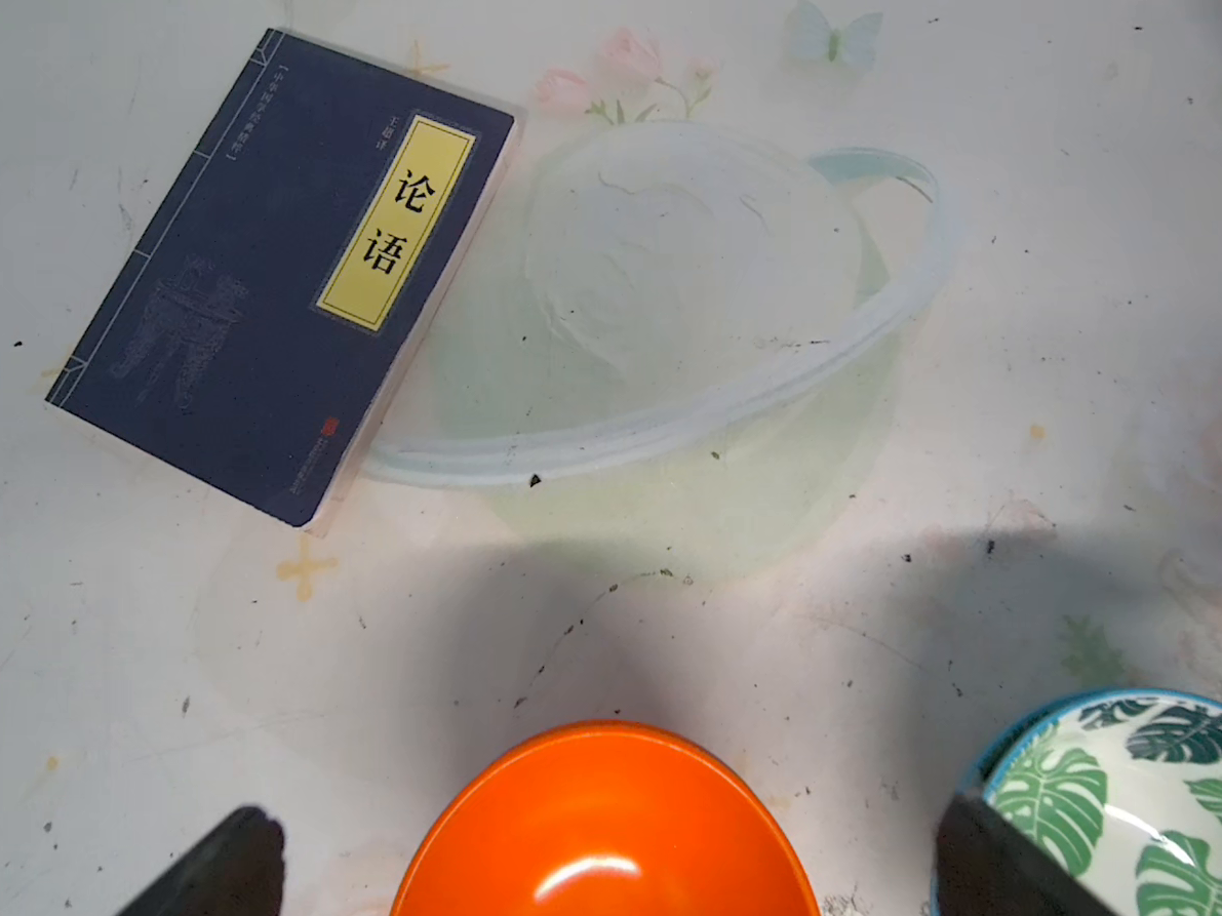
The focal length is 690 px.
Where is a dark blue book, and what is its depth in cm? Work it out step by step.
Location: (283, 271)
Endpoints: (174, 467), (403, 74)
Size in pixels = √((403 − 174)² + (467 − 74)²) = 455 px
Real size ≈ 18.1 cm
Distance = focal length × real size ÷ size in pixels = 690 × 18.1 ÷ 455 = 27.4 cm
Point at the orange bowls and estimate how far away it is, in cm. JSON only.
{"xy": [600, 869], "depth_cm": 22.8}
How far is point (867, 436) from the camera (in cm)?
27.4
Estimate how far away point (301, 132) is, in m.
0.304
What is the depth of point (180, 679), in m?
0.259
